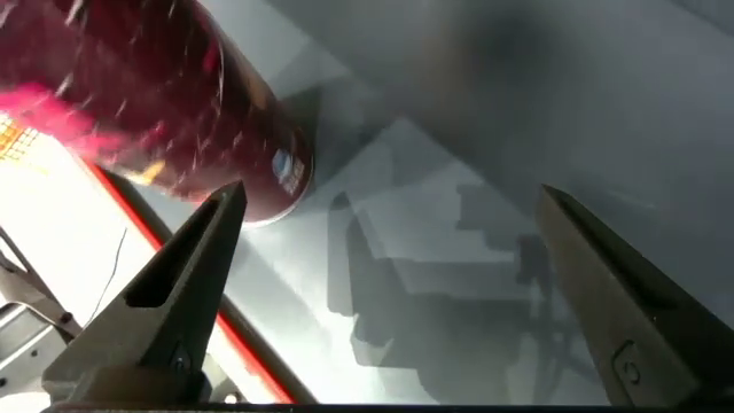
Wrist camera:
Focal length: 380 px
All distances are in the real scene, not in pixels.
Quick check: how far is the spot at (580, 249) from the spot at (633, 192)?
14.5 cm

What is the distance between the camera and the spot at (617, 329)?
8.1 cm

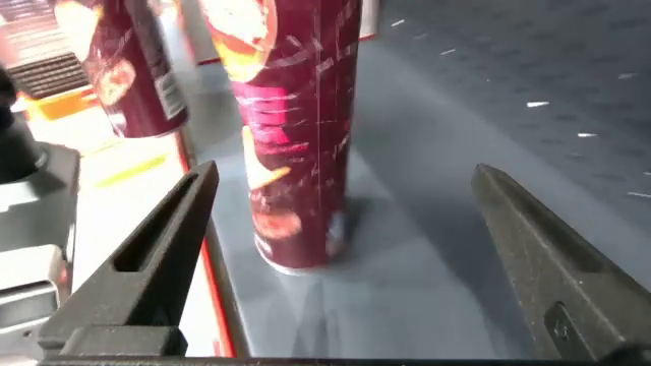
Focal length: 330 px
Quick check: how far is the spot at (442, 326) from the spot at (360, 106)?
26.3 cm

What is the distance between the camera and the spot at (399, 221)?
27.0 cm

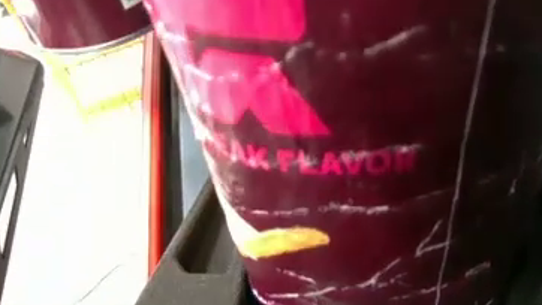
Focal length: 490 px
Quick check: how far is the spot at (5, 76) from the spot at (102, 12)?
34.5 cm

What is the distance between the camera and the spot at (27, 117)?
47.5 cm

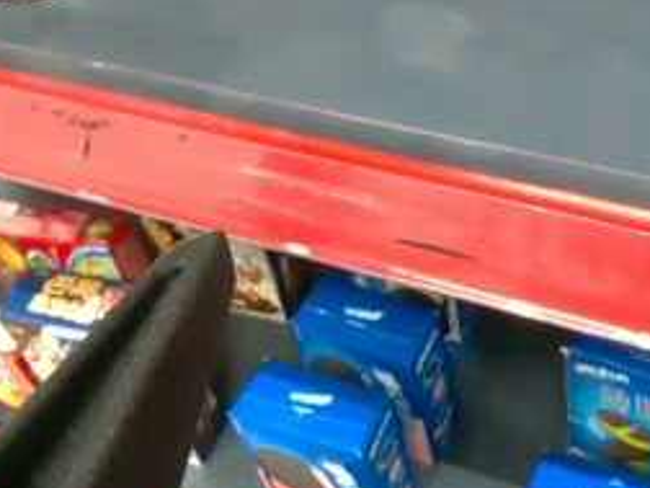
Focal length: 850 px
Quick check: how far is the spot at (517, 1) from the spot at (199, 9)?
12.0 cm

What is the distance between the camera and the spot at (199, 9)?
34.0 cm

